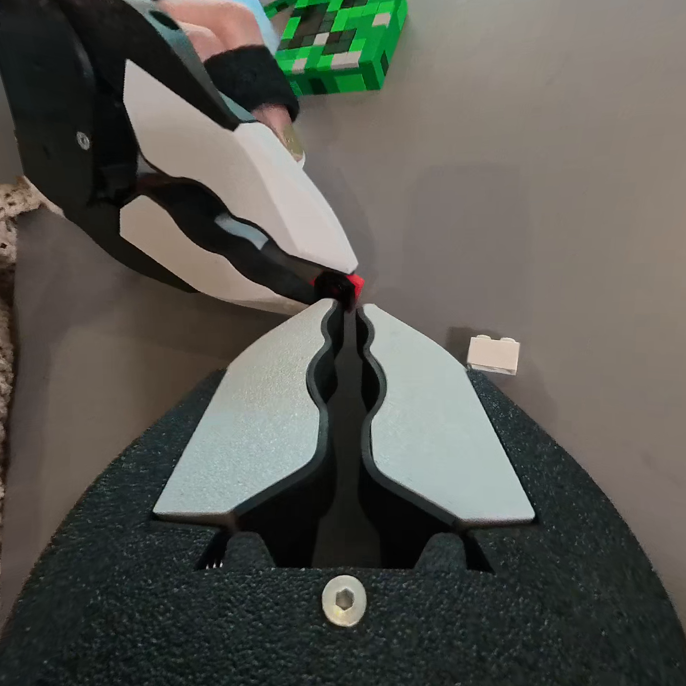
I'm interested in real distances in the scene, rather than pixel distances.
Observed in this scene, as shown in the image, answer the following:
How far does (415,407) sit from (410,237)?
103mm

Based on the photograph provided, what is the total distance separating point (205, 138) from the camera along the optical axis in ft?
0.388

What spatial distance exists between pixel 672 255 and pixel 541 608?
0.437 ft

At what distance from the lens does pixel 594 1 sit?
6.72 inches

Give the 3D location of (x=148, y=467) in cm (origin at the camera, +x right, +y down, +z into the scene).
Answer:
(-3.6, 2.3, 7.1)

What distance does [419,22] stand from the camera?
0.206 m

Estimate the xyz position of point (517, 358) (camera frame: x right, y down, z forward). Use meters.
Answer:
(0.062, 0.006, 0.136)

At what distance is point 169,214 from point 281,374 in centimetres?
8.7

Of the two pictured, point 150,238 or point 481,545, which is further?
point 150,238

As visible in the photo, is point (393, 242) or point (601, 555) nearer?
point (601, 555)

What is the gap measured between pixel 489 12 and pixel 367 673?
26.2 cm

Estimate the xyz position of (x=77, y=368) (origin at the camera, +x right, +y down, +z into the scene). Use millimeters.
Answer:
(-147, 14, 216)

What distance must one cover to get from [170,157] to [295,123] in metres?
0.113

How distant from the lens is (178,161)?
4.99 inches

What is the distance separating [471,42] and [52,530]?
0.313m

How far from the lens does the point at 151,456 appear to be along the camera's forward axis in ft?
0.241

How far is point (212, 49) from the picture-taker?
0.134m

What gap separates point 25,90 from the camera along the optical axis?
5.27 inches

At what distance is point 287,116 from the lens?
14.8cm

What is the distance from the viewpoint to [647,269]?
0.426 feet

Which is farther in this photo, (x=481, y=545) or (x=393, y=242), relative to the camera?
(x=393, y=242)
